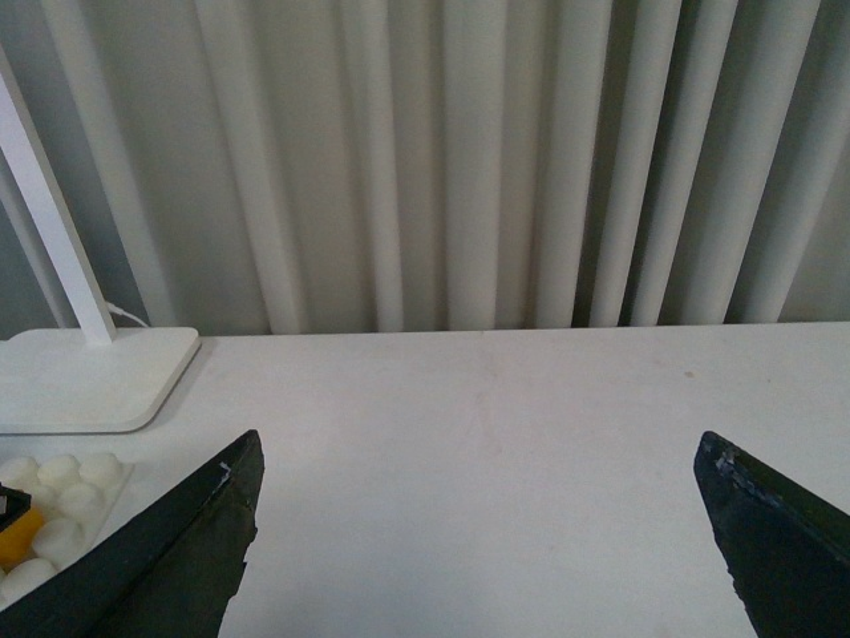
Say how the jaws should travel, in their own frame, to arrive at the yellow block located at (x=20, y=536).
Left by 27.6 cm, down by 22.4 cm, forward by 15.3 cm.
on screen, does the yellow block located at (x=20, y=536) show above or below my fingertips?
Below.
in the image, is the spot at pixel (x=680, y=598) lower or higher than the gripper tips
Lower.
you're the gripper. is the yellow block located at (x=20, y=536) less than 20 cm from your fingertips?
No.
